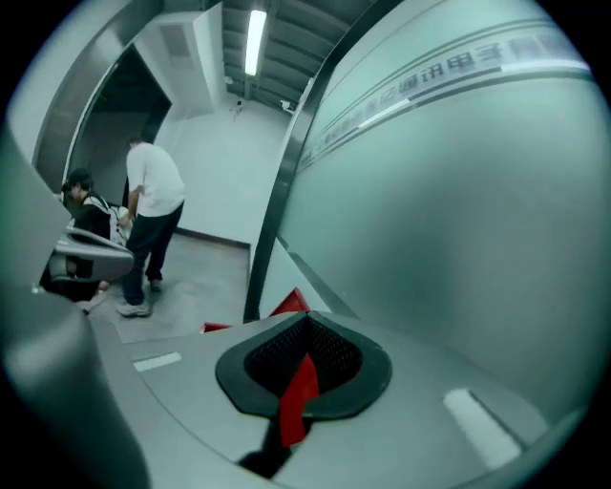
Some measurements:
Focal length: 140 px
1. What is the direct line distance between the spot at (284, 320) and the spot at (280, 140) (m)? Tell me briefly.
Around 3.459 meters.
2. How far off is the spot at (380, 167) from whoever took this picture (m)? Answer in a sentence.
It's roughly 0.263 meters from the lens.
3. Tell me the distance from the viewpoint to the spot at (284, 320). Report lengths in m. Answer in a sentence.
It's 0.090 meters away.
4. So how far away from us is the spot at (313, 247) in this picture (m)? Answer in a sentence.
It's 0.457 meters away.
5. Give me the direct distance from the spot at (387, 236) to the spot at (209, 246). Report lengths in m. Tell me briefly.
Best guess: 2.991 meters.
